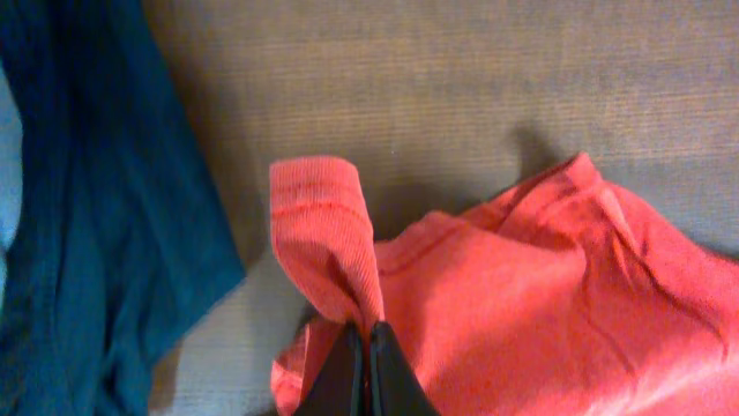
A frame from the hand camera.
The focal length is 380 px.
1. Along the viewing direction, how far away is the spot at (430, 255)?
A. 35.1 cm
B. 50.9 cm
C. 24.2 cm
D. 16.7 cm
D
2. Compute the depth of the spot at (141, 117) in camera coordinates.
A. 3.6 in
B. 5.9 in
B
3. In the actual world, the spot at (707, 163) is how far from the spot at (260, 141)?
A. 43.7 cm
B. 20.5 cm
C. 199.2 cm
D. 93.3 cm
B
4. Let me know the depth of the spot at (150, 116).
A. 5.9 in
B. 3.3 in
A
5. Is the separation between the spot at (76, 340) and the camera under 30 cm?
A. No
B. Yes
B
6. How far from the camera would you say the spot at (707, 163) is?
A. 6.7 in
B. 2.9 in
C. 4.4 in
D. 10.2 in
A
